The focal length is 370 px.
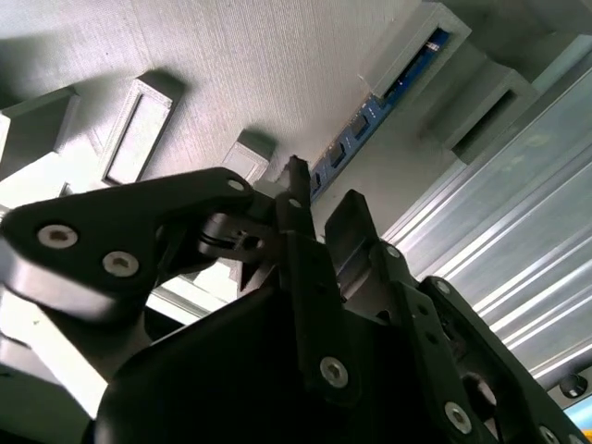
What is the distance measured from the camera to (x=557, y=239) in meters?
0.199

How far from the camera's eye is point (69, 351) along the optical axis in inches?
2.56

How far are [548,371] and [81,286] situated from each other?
0.992 ft

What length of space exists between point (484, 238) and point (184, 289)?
0.180 m

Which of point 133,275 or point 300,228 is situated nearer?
point 133,275

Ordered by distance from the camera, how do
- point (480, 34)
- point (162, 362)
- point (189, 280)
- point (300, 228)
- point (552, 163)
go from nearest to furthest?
point (162, 362) < point (300, 228) < point (480, 34) < point (552, 163) < point (189, 280)

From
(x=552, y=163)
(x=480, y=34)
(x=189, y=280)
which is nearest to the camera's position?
(x=480, y=34)

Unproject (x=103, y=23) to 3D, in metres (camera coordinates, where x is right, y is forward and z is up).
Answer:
(-0.077, 0.146, 0.079)

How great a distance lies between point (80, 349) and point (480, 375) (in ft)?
0.316

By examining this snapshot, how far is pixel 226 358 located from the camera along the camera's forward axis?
0.067m

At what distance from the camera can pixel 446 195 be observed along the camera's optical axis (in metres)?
0.187

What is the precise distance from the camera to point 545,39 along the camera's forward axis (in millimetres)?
143

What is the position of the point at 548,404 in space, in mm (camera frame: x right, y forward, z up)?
(62, 88, -45)

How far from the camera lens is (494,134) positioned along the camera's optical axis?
139 mm

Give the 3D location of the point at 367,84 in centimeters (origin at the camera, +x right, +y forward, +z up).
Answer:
(2.8, 14.2, 5.2)

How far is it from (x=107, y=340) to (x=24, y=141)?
11.9 centimetres

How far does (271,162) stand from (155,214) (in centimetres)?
9.5

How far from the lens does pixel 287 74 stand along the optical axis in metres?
0.154

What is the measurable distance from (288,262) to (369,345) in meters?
0.027

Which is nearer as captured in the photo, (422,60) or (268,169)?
(422,60)

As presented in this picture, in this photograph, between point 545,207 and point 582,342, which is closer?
point 545,207

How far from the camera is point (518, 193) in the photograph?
185 millimetres

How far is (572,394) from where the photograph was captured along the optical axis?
233 millimetres
